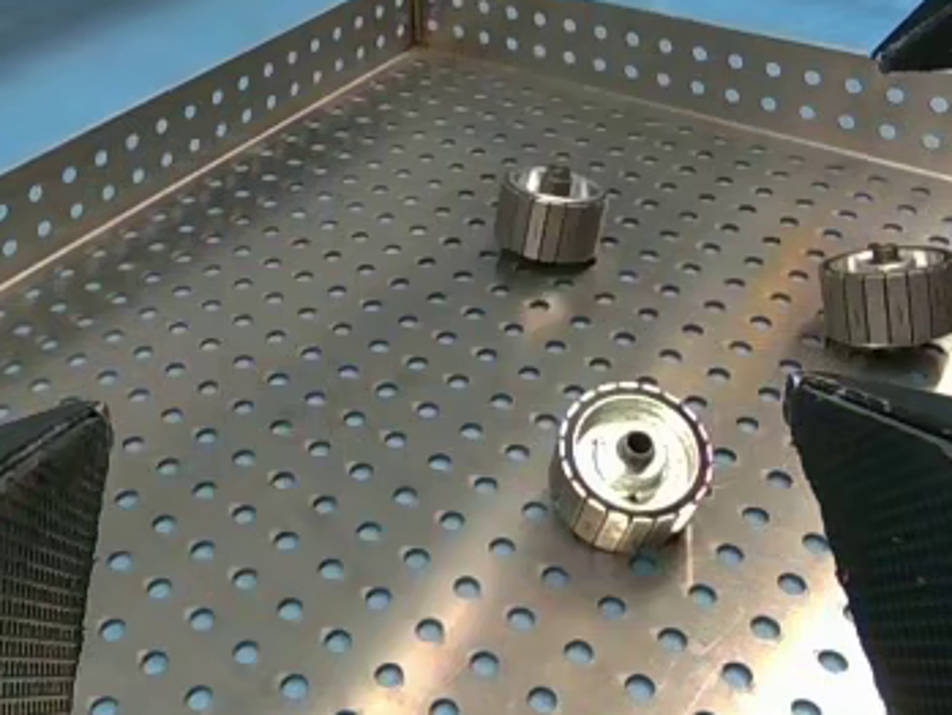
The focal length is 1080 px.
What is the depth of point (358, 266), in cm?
35.4
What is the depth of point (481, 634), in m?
0.239
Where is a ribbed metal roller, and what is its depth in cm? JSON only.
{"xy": [893, 296], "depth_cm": 28.7}
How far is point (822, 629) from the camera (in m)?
0.234
